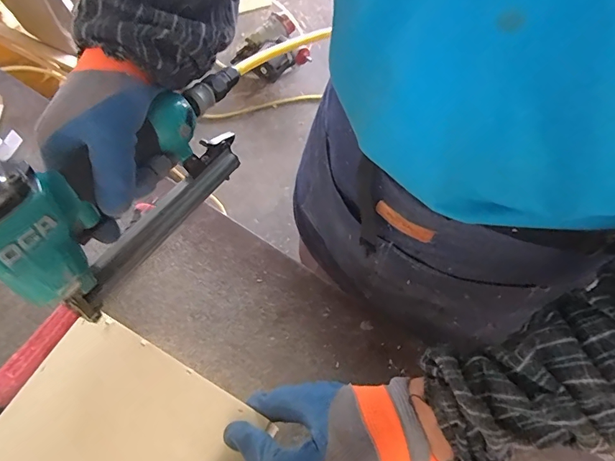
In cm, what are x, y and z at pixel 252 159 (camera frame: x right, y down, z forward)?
(-22.1, -28.1, 166.3)

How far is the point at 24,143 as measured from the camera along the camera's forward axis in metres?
0.63

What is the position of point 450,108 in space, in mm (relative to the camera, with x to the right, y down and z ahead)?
(94, -81, 287)

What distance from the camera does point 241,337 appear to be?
20.04 inches

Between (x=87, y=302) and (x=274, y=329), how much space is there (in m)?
0.23

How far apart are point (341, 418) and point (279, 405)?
5.6 centimetres

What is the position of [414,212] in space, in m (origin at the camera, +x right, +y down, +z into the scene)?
(0.098, -0.017, 0.397)

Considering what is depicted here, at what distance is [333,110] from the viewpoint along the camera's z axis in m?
0.48

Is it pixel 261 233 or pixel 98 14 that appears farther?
pixel 261 233

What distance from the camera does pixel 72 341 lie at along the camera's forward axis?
0.38 meters

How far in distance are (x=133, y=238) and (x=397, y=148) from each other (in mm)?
239

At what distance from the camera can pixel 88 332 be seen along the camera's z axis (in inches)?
15.15

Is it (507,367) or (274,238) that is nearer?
(507,367)

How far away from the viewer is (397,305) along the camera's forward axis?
606 mm

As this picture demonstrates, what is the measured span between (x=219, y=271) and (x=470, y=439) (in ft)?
1.14

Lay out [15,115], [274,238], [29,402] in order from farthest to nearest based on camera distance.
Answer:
1. [274,238]
2. [15,115]
3. [29,402]

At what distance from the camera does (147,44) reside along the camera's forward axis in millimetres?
301

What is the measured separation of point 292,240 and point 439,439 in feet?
3.65

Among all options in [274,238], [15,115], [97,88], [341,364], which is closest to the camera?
[97,88]

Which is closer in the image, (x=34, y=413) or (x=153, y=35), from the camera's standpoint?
(x=153, y=35)

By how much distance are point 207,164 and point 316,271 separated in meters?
0.47

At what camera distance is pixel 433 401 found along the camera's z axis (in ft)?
1.08

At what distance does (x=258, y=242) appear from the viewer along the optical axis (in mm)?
576
